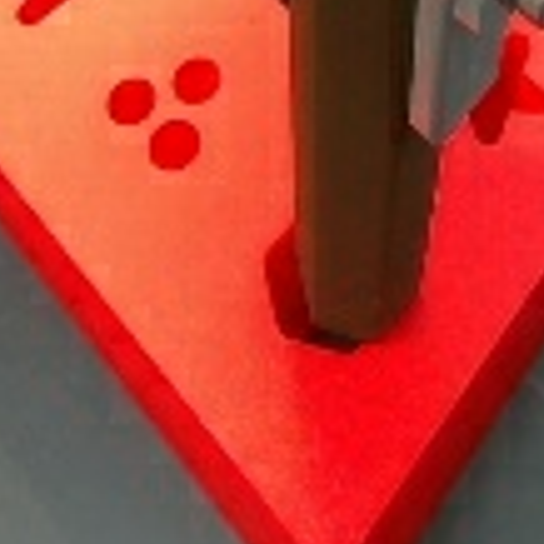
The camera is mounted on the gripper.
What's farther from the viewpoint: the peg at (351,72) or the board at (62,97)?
the board

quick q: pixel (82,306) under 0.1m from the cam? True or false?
false

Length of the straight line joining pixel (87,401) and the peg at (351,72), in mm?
144mm

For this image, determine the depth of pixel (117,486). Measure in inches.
9.4in

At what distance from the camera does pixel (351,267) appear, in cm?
17.8cm

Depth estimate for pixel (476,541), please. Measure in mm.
222mm

